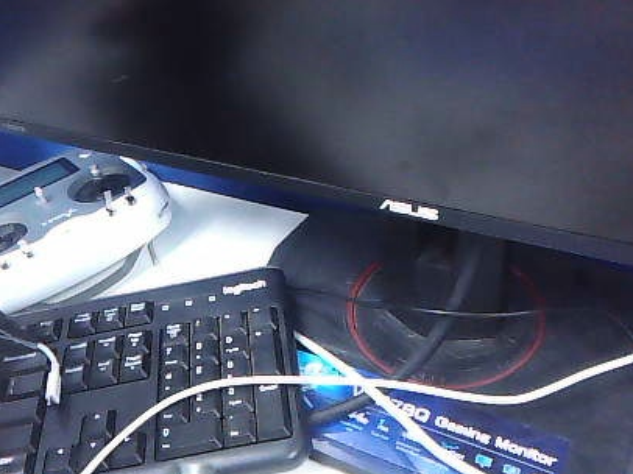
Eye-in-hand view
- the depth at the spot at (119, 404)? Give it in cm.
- 42.2cm
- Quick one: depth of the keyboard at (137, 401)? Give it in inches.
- 16.6in
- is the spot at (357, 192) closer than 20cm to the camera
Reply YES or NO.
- NO
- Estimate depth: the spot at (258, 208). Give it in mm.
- 601mm
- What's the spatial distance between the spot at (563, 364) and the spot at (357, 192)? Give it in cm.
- 17.4cm
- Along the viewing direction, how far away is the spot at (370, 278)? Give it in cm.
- 50.7cm
